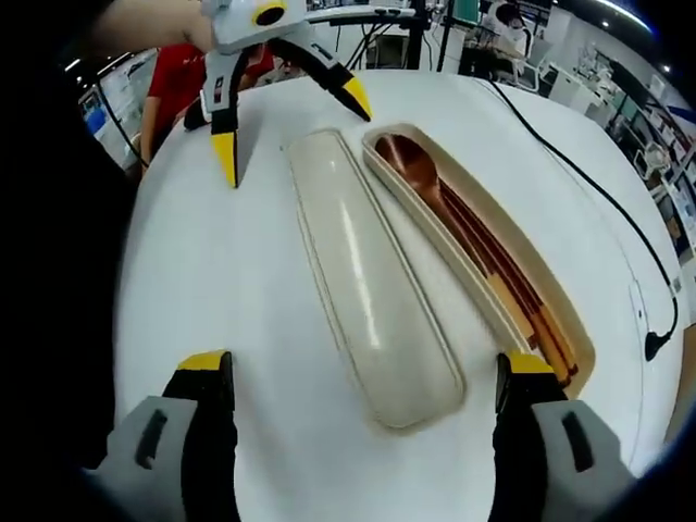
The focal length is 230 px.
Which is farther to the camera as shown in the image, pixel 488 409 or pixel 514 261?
pixel 514 261

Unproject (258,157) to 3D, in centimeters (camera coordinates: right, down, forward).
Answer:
(-9.8, -9.5, 19.3)

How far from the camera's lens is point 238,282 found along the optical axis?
13.6 centimetres

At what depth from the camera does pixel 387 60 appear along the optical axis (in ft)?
5.334

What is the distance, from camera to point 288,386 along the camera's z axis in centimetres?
10.7

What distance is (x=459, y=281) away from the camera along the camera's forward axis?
13.3 cm

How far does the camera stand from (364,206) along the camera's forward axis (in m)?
0.159

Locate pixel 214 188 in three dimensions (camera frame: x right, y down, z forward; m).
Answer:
(-0.135, -0.062, 0.178)

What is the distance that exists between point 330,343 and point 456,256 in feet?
0.284

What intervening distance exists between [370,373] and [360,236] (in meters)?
0.084

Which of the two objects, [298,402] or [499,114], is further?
[499,114]

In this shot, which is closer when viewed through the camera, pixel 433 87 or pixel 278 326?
pixel 278 326

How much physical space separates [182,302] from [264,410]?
9.7cm

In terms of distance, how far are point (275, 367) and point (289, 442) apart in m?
0.046

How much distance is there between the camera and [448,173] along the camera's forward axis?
0.505 ft

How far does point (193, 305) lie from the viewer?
0.128 meters

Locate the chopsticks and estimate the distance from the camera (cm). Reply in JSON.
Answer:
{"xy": [520, 299], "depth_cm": 11.4}

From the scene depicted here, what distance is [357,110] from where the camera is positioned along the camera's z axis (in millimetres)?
203
